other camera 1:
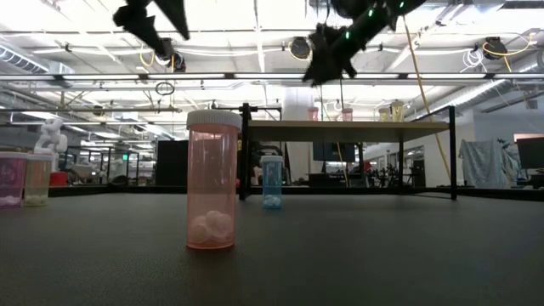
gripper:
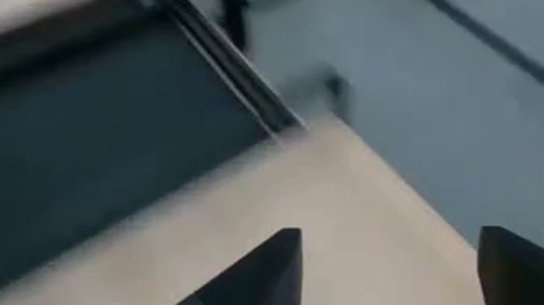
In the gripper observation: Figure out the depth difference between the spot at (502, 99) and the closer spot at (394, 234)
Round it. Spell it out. fifty-five inches
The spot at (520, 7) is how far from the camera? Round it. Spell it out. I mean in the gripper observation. seventy-five inches
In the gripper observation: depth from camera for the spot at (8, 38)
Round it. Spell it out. twenty-four inches
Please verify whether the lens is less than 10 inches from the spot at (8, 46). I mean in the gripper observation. nope
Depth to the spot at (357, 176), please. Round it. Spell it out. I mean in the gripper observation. eleven inches
